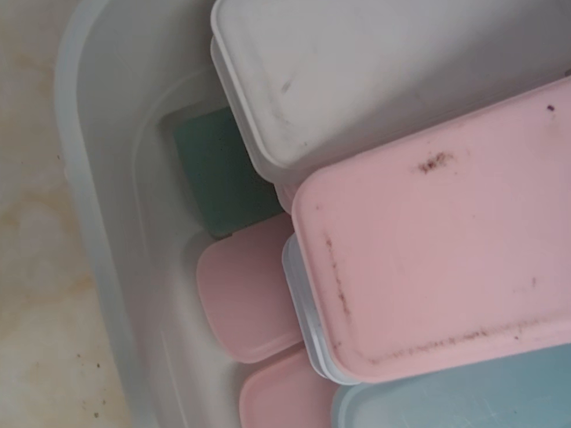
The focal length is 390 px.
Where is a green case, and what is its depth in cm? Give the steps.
Location: (217, 168)
Edge pixels: (199, 115), (246, 226)
Span in pixels = √((246 - 199)² + (226 - 115)²) = 121 px
True span ≈ 7.0 cm
Distance = focal length × true span / span in pixels = 390 × 7.0 / 121 = 22.6 cm
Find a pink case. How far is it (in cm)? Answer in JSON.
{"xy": [549, 236], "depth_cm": 15.0}
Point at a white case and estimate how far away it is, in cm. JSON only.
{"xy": [386, 42], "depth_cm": 19.2}
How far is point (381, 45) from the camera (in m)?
0.192
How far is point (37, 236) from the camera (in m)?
0.238
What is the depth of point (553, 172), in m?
0.150
